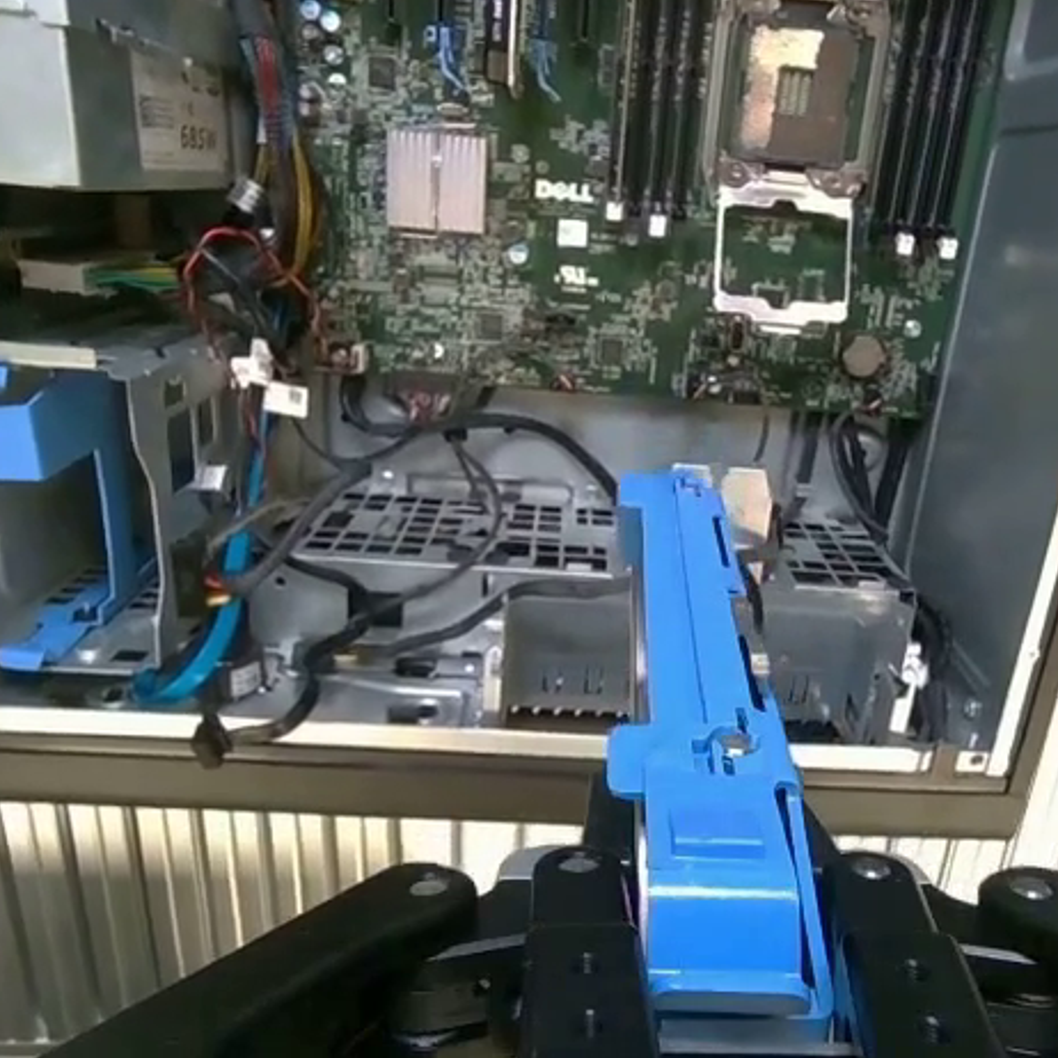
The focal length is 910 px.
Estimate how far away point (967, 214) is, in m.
0.430
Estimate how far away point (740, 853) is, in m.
0.110
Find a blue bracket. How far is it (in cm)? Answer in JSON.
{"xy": [736, 933], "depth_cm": 10.3}
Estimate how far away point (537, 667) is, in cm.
41.3
